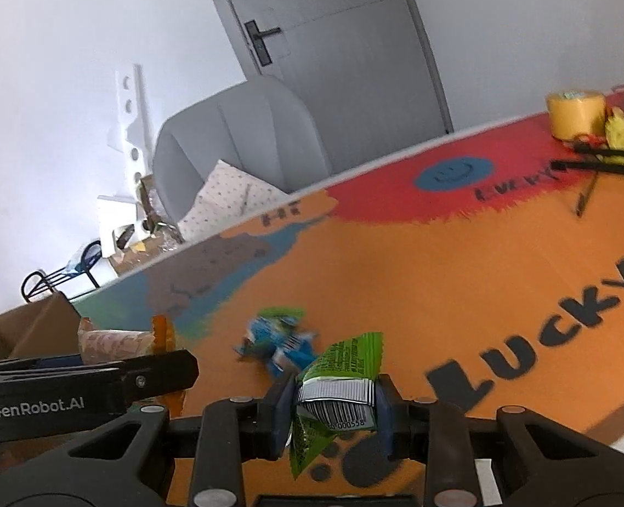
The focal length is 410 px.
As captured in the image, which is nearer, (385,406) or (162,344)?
(385,406)

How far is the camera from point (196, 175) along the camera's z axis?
1.109 metres

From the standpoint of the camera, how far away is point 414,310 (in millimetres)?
281

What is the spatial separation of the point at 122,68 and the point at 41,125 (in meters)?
0.541

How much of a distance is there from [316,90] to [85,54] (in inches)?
46.06

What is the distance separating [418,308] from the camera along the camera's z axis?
28.1 centimetres

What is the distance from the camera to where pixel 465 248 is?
32.0 cm

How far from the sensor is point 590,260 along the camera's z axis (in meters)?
0.246

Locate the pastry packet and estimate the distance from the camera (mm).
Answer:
(113,345), 189 mm

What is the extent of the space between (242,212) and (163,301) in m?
0.648

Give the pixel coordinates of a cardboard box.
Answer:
(28, 328)

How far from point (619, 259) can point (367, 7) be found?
73.35 inches

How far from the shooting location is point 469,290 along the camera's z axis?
0.276 meters

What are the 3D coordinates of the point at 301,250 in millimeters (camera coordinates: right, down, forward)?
(-11, -3, 424)

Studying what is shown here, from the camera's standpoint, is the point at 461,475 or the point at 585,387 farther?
the point at 585,387

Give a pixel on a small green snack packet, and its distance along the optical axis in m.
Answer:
(338, 388), 0.123 m

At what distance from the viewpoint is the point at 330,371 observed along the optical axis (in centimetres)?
13.3

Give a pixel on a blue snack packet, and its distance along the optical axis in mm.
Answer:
[277,342], 270 mm

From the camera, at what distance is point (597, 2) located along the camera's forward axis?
0.622m

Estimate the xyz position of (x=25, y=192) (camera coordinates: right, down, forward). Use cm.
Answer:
(-160.5, -37.0, 186.9)

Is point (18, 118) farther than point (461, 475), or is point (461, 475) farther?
point (18, 118)
